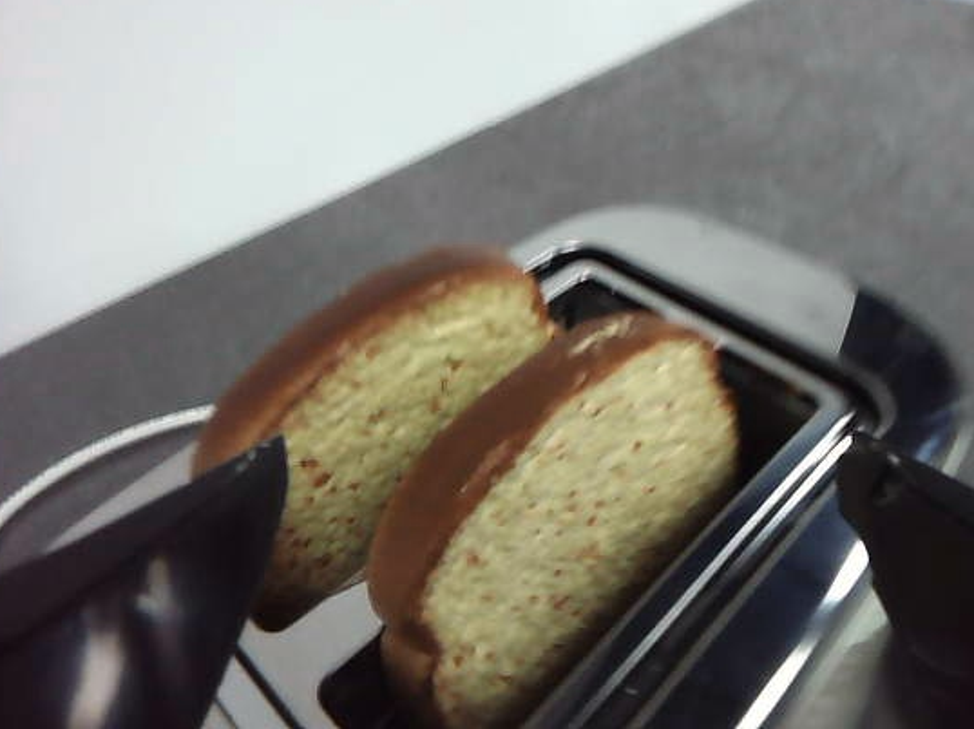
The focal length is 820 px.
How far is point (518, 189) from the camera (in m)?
0.66
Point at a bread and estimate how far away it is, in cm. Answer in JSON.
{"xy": [560, 492], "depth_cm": 18.5}
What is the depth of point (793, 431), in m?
0.23
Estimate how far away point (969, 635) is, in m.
0.10
